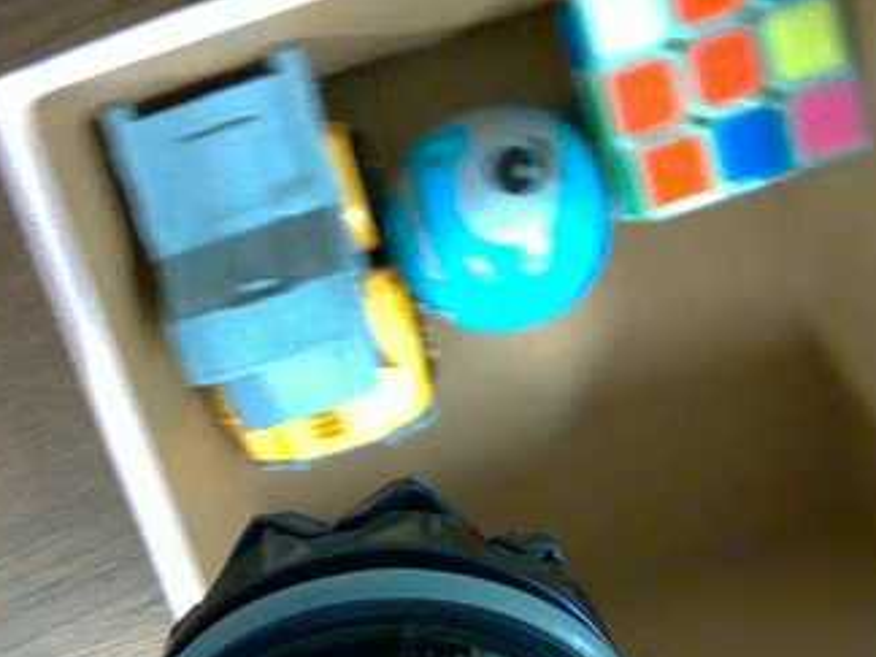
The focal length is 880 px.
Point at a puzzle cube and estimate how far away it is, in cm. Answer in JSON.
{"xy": [712, 60], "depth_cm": 20.4}
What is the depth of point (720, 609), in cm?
26.4
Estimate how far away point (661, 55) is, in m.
0.205
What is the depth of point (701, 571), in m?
0.290
